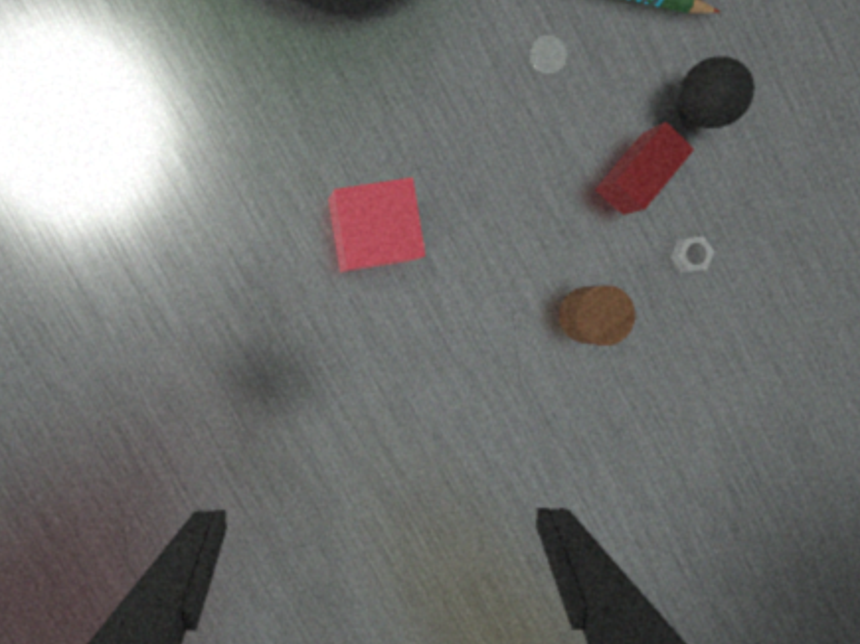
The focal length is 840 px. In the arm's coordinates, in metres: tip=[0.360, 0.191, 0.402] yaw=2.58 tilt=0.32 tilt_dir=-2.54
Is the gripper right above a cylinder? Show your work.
Cylinder: at (598, 315)
Where the gripper would land: (304, 381)
Gap right in the image ≈ 0.162 m
Gap up in the image ≈ 0.036 m
Image right, in the arm's axes = (cos(yaw), sin(yaw)) = (cos(2.58), sin(2.58)) = (-0.846, 0.533)
Image up, in the arm's axes = (-sin(yaw), cos(yaw)) = (-0.533, -0.846)
Move = gap right × image right + gap up × image up = 0.162 × (-0.846, 0.533) + 0.036 × (-0.533, -0.846) = (-0.156, 0.056) m
New position = tip + move = (0.360, 0.191) + (-0.156, 0.056) = (0.204, 0.247) m
Length of the move = √((-0.156)² + 0.056²) = 0.166 m
Lined up (within 0.02 m)? 0.166 ≥ 0.02, so no
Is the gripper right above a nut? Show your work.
Nut: at (685, 261)
Where the gripper would land: (304, 381)
Gap right in the image ≈ 0.223 m
Gap up in the image ≈ 0.066 m
Image right, in the arm's axes = (cos(yaw), sin(yaw)) = (cos(2.58), sin(2.58)) = (-0.846, 0.533)
Image up, in the arm's axes = (-sin(yaw), cos(yaw)) = (-0.533, -0.846)
Move = gap right × image right + gap up × image up = 0.223 × (-0.846, 0.533) + 0.066 × (-0.533, -0.846) = (-0.224, 0.063) m
New position = tip + move = (0.360, 0.191) + (-0.224, 0.063) = (0.136, 0.254) m
Length of the move = √((-0.224)² + 0.063²) = 0.233 m
Lined up (within 0.02 m)? 0.233 ≥ 0.02, so no
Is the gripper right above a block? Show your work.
Block: at (376, 224)
Where the gripper would land: (304, 381)
Gap right in the image ≈ 0.037 m
Gap up in the image ≈ 0.086 m
Image right, in the arm's axes = (cos(yaw), sin(yaw)) = (cos(2.58), sin(2.58)) = (-0.846, 0.533)
Image up, in the arm's axes = (-sin(yaw), cos(yaw)) = (-0.533, -0.846)
Move = gap right × image right + gap up × image up = 0.037 × (-0.846, 0.533) + 0.086 × (-0.533, -0.846) = (-0.077, -0.053) m
New position = tip + move = (0.360, 0.191) + (-0.077, -0.053) = (0.283, 0.138) m
Length of the move = √((-0.077)² + (-0.053)²) = 0.093 m
Lined up (within 0.02 m)? 0.093 ≥ 0.02, so no
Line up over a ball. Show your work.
Ball: at (716, 91)
Where the gripper would land: (304, 381)
Gap right in the image ≈ 0.227 m
Gap up in the image ≈ 0.157 m
Image right, in the arm's axes = (cos(yaw), sin(yaw)) = (cos(2.58), sin(2.58)) = (-0.846, 0.533)
Image up, in the arm's axes = (-sin(yaw), cos(yaw)) = (-0.533, -0.846)
Move = gap right × image right + gap up × image up = 0.227 × (-0.846, 0.533) + 0.157 × (-0.533, -0.846) = (-0.276, -0.012) m
New position = tip + move = (0.360, 0.191) + (-0.276, -0.012) = (0.084, 0.179) m
Length of the move = √((-0.276)² + (-0.012)²) = 0.276 m
Lined up before the move (within 0.02 m)? 0.276 ≥ 0.02, so no
